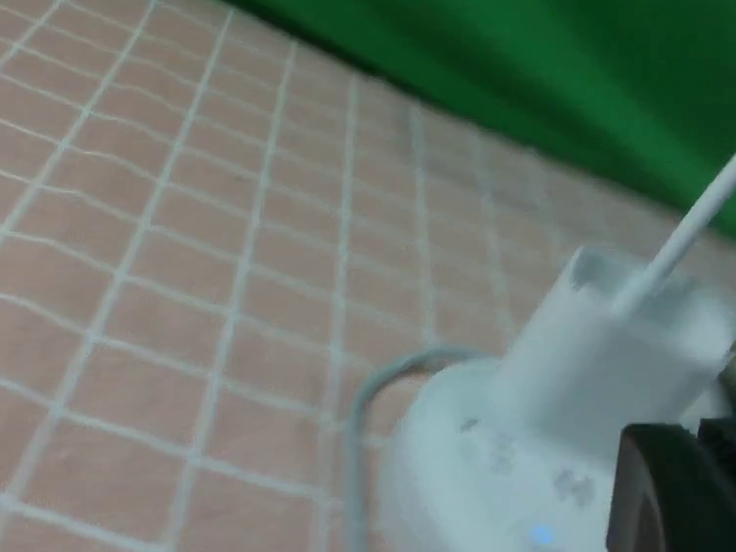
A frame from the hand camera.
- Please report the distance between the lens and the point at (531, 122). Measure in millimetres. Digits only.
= 669
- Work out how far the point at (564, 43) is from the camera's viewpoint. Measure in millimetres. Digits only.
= 624
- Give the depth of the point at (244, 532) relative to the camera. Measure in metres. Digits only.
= 0.294
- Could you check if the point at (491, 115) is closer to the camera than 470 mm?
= No
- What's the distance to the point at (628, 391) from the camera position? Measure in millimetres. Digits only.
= 335
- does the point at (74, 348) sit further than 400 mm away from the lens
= No
